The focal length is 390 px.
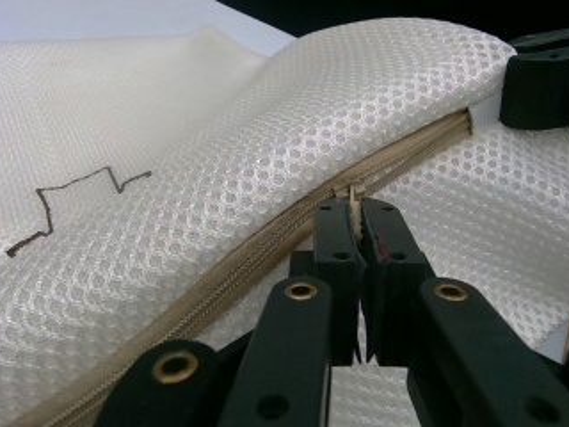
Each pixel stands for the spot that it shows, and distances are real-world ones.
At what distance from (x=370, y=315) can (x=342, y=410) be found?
0.045 metres

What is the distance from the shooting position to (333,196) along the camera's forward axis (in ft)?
0.345

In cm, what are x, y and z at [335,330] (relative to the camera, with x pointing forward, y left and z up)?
(7.5, -1.0, -2.3)

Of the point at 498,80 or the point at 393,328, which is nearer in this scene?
the point at 393,328

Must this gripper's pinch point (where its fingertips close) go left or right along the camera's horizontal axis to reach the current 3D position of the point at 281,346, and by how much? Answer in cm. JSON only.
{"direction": "left", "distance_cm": 1.9}

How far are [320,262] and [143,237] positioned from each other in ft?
0.195

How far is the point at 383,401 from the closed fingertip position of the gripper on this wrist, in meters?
0.050

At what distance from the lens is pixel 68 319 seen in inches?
4.11

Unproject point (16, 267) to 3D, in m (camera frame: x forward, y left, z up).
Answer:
(0.117, 0.077, -0.016)

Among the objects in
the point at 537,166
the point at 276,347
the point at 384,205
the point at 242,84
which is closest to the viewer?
the point at 276,347

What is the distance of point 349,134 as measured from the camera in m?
0.114

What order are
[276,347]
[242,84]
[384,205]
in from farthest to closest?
[242,84] → [384,205] → [276,347]

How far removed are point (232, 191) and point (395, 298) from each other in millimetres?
57

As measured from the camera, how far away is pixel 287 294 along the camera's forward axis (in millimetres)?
69

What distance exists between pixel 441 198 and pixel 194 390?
0.083 meters

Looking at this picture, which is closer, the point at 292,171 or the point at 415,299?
the point at 415,299

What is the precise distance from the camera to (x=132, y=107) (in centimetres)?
25.7

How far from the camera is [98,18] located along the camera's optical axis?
0.348 metres

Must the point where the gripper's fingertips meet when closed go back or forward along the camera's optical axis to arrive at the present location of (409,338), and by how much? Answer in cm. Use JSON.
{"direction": "back", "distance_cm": 3.8}

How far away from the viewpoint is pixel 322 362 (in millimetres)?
54

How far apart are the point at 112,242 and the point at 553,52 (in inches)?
5.43

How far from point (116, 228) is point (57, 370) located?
40 millimetres

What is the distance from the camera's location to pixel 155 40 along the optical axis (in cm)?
32.6

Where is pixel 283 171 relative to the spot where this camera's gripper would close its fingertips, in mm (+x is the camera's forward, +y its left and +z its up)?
(0, 19, 20)

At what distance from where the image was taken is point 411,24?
0.143 metres

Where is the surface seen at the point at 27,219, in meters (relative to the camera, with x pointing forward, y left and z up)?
(0.183, 0.115, -0.003)

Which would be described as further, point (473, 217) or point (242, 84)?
point (242, 84)
